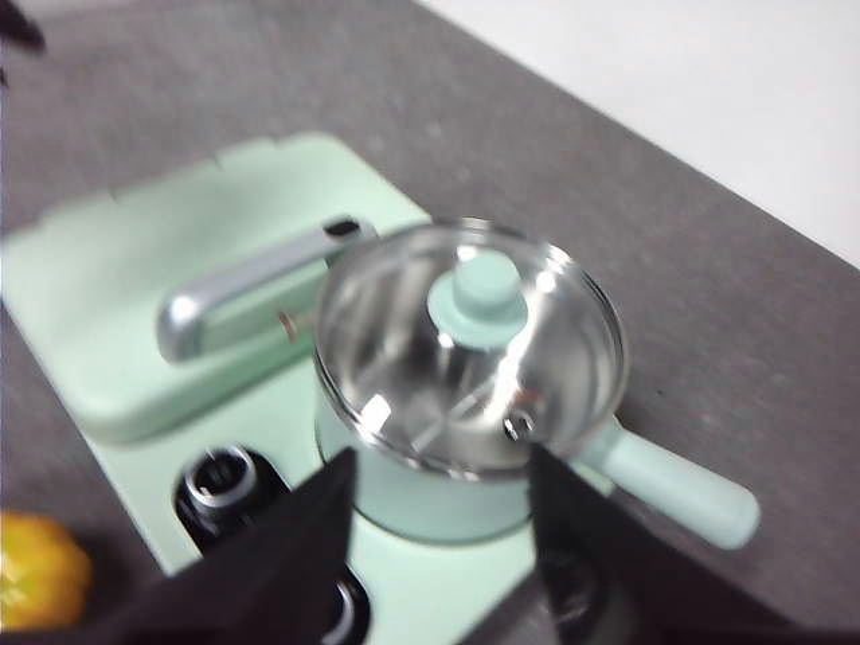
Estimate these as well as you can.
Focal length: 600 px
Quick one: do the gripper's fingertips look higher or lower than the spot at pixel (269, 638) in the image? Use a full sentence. The gripper's fingertips are higher in the image.
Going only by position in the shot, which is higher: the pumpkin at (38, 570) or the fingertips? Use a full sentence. In the shot, the fingertips appear higher than the pumpkin at (38, 570).
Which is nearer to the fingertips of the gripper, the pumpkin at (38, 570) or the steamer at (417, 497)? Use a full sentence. Considering the pumpkin at (38, 570) and the steamer at (417, 497), the one nearest the gripper tips turns out to be the steamer.
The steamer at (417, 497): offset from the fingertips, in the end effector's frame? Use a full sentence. The hand-frame displacement from the fingertips to the steamer at (417, 497) is 12 mm left, 108 mm down and 131 mm forward.
